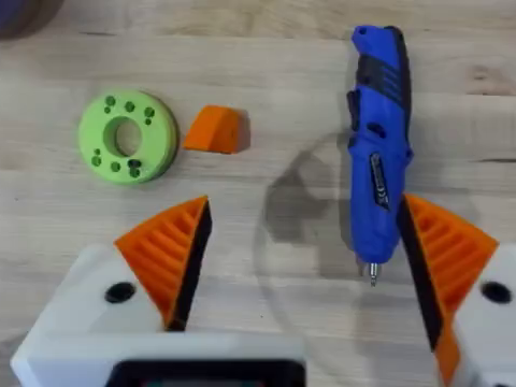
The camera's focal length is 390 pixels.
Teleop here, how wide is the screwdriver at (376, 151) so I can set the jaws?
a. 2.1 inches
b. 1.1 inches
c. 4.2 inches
a
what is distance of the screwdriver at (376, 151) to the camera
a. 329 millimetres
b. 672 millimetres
a
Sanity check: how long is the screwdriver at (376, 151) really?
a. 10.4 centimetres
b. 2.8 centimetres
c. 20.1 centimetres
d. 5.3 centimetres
c
